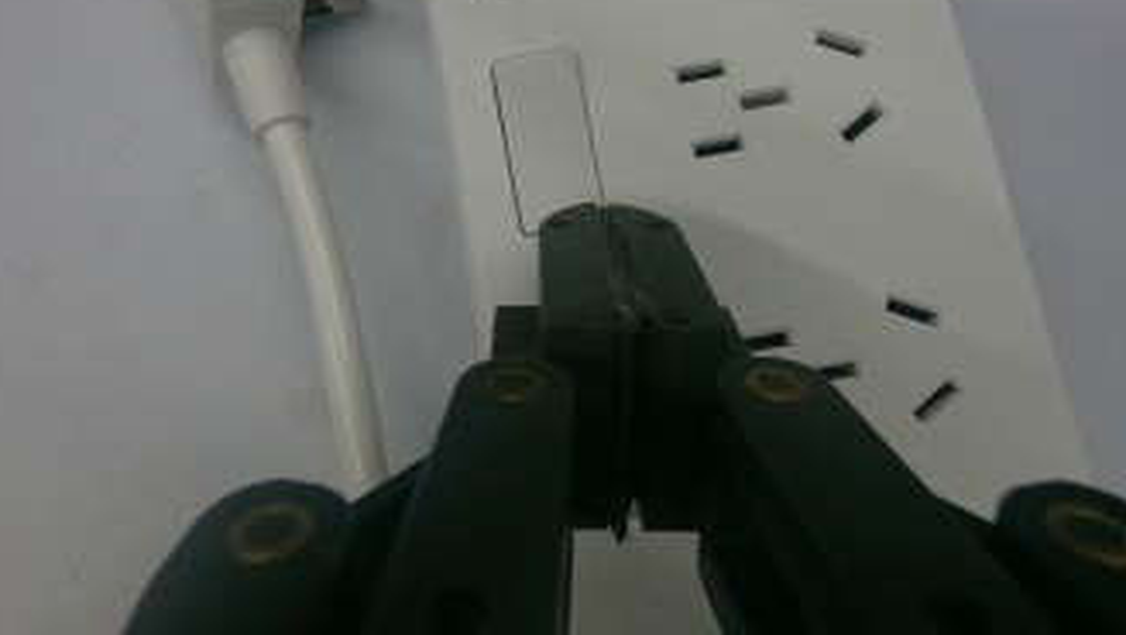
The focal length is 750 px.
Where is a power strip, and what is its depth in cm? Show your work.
Pixel: (702, 63)
Edges: (466, 200), (978, 117)
Apparent span = √((978 - 466)² + (200 - 117)²) = 519 px
Physical span ≈ 8.2 cm
Depth = focal length × physical span / apparent span = 750 × 8.2 / 519 = 11.8 cm
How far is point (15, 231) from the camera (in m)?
0.148
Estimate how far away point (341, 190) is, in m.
0.147
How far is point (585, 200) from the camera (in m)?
0.119
